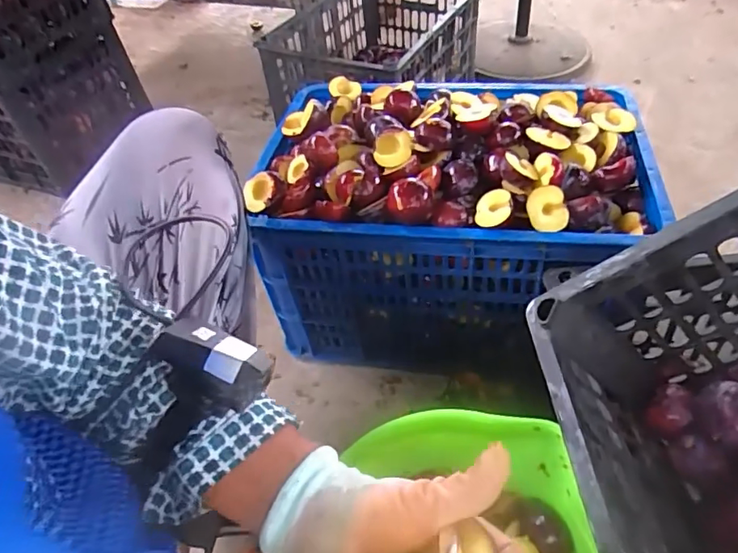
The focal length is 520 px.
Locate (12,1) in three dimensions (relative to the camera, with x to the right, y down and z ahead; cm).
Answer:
(-65.2, -50.8, 95.6)

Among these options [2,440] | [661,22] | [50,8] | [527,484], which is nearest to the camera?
[2,440]

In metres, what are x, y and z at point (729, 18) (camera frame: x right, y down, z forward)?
(1.136, -0.814, 1.531)

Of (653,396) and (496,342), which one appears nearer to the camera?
(653,396)

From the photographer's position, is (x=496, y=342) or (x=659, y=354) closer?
(x=659, y=354)

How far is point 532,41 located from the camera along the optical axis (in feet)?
4.76

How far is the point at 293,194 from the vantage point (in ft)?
2.14

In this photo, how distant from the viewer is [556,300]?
0.43m

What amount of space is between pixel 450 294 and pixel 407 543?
0.43 meters

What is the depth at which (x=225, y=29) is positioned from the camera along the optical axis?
5.783 feet

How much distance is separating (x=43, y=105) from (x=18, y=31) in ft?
0.47

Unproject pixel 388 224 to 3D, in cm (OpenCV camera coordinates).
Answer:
(2.4, -6.3, 62.5)

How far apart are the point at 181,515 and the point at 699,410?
1.423 feet

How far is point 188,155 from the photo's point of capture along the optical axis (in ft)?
1.66

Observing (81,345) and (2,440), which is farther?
(81,345)

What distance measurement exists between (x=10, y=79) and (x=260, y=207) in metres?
0.66

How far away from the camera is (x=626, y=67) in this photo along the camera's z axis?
55.91 inches

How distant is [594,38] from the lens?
5.114 feet

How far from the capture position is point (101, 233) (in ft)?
1.53

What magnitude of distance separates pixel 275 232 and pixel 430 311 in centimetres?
24.3

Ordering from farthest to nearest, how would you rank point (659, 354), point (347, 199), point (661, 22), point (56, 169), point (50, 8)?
point (661, 22), point (56, 169), point (50, 8), point (347, 199), point (659, 354)

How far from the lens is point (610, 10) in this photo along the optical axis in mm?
1629

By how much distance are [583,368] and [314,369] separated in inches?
19.85
